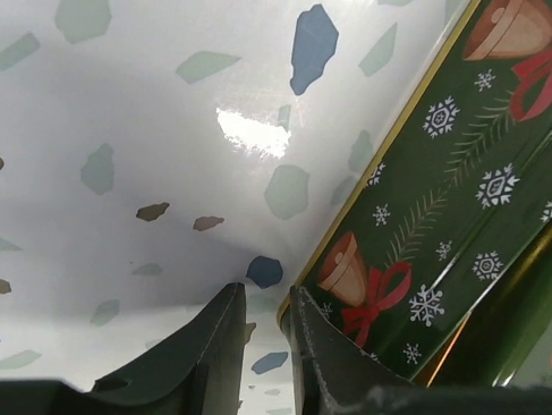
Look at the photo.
[INFO] the spot at pixel column 280, row 384 observed depth: 0.192 metres
[INFO] 3D distance between the spot at pixel column 262, row 221 and the spot at pixel column 30, row 155: 0.065 metres
[INFO] Euclidean distance the spot at pixel column 39, row 100 to the spot at pixel column 280, row 384: 0.149 metres
[INFO] range to the spot at pixel column 90, row 9: 0.091 metres
[INFO] distance the spot at pixel column 36, row 322 to the spot at pixel column 406, row 302: 0.106 metres
